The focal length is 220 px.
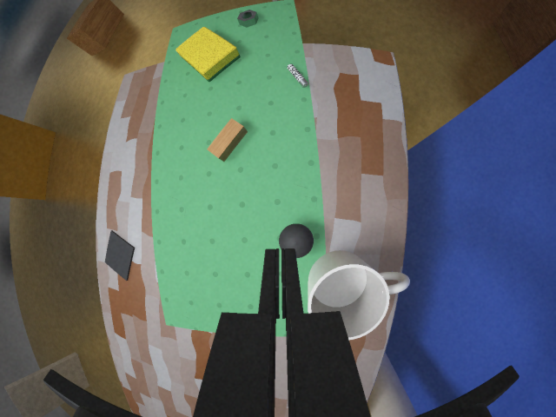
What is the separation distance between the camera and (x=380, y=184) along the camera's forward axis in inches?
10.62

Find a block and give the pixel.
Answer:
(228, 140)

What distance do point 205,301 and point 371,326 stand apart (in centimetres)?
22.8

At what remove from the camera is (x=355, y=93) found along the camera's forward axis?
0.277m

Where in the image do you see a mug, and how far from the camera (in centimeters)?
[352, 291], 26.6 centimeters

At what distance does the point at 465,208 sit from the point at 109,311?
0.831m

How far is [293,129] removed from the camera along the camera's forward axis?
0.288m

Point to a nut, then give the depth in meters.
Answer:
(248, 22), 0.293 meters

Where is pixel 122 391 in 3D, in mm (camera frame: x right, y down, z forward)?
(-1516, 1778, 1256)

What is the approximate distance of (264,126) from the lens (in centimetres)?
29.3

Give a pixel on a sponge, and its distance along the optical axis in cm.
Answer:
(208, 53), 28.2 cm

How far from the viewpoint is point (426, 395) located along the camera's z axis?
366 mm

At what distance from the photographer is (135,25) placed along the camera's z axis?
4.501 ft

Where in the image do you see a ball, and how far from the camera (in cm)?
(296, 239), 24.1 cm

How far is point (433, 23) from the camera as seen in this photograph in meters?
1.000

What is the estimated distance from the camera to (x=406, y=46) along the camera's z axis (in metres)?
1.035

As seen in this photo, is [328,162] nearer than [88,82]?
Yes

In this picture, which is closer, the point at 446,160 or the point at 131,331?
the point at 131,331

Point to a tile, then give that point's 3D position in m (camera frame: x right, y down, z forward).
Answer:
(119, 254), at (-0.279, 0.082, 0.317)

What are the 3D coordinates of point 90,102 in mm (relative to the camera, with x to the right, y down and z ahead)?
(-1731, -976, 1381)

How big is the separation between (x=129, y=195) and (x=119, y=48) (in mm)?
2267

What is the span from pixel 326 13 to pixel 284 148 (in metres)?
1.563

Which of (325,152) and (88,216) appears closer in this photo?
(325,152)
